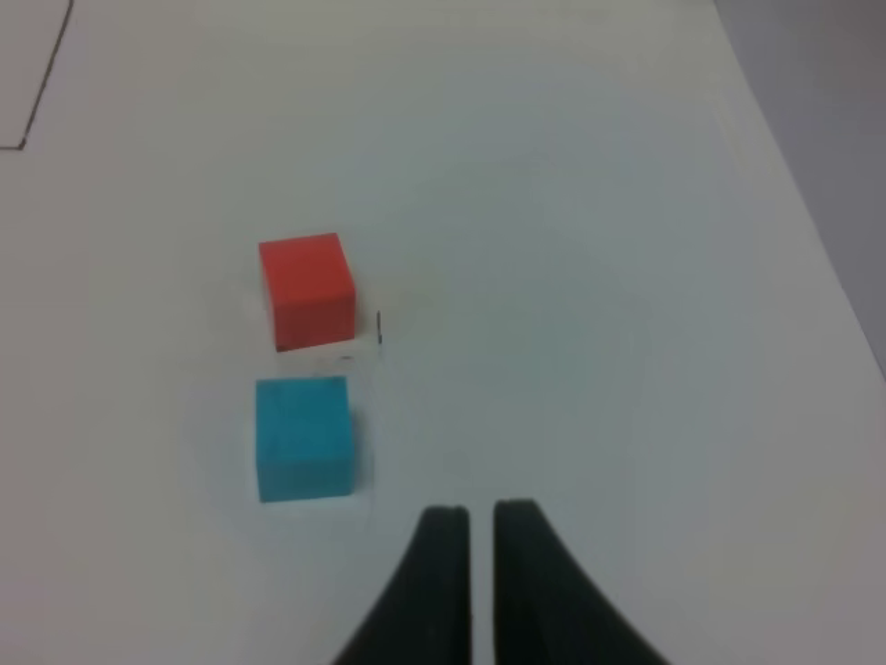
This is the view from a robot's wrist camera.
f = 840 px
The arm's lateral step to align the jaws with the blue cube near x=306, y=456 is 5 cm left.
In the pointing direction, the distance still to close between the jaws and the blue cube near x=306, y=456 is 21 cm.
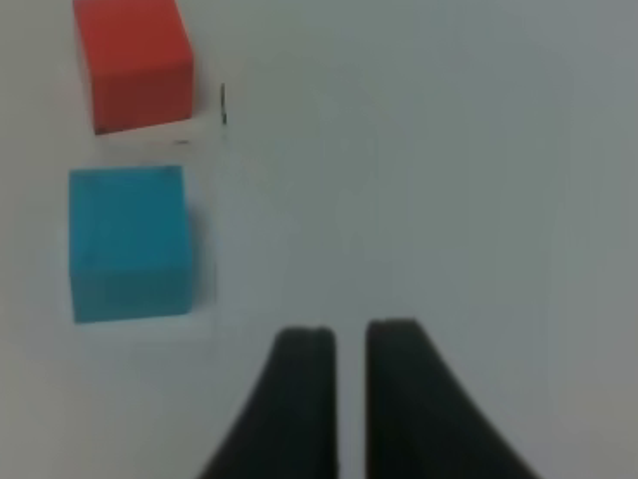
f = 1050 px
The arm's lateral step to align the jaws with the blue cube near x=132, y=258 is 5 cm left.
In the pointing direction, the distance still to close between the jaws and the blue cube near x=132, y=258 is 21 cm.
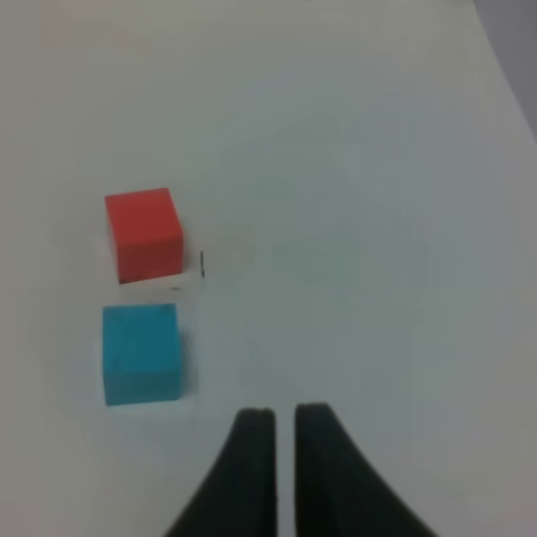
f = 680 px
The arm's lateral step to align the jaws with the blue cube near x=140, y=336 is 6 cm left.
In the pointing direction, the distance still to close between the jaws and the blue cube near x=140, y=336 is 22 cm.
